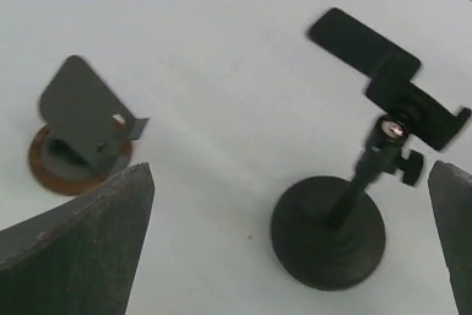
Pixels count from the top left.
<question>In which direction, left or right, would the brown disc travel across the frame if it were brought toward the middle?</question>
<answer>Right</answer>
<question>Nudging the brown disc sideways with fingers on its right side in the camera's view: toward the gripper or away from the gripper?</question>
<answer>Away from the gripper</answer>
